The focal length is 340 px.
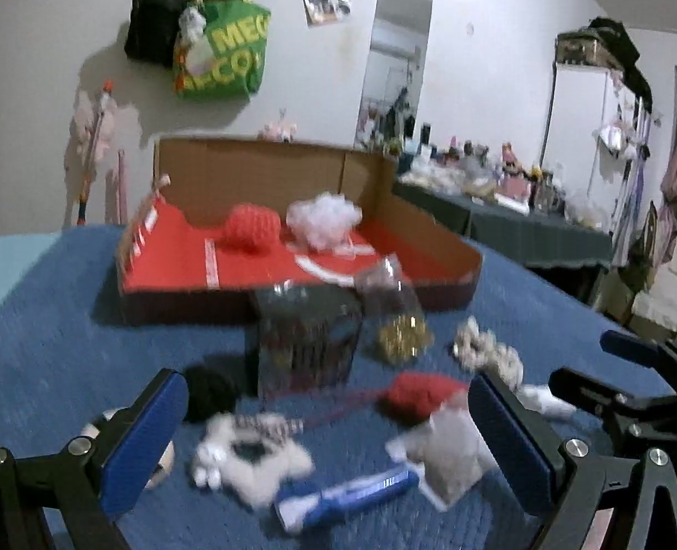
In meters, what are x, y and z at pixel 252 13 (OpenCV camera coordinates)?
(-0.295, -0.928, 0.919)

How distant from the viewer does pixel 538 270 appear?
1419mm

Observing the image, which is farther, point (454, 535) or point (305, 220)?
point (305, 220)

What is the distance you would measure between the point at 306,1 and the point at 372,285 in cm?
139.4

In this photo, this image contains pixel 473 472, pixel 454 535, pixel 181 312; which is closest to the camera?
pixel 454 535

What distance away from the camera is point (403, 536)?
132mm

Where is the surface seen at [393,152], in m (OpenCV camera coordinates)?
(0.247, -0.540, 1.428)

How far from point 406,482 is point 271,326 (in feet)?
0.38

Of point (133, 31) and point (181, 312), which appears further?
point (133, 31)

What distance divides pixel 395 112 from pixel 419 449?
1533 millimetres

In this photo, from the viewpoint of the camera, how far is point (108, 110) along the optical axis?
94.1 cm

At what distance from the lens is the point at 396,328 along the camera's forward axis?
26.6cm

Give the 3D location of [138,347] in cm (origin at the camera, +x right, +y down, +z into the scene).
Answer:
(-15.4, 5.6, 22.7)

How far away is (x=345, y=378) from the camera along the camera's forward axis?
0.24m

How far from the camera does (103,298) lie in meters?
0.28

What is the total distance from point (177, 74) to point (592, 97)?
2.16 m

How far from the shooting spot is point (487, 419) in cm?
9.3

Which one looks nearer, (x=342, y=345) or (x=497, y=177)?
(x=342, y=345)

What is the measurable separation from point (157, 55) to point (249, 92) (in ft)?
1.24

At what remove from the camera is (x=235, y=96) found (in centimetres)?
109.8

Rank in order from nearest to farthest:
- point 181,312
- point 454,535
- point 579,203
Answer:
point 454,535, point 181,312, point 579,203

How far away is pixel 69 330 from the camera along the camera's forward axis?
221 mm

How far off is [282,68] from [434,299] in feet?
4.04
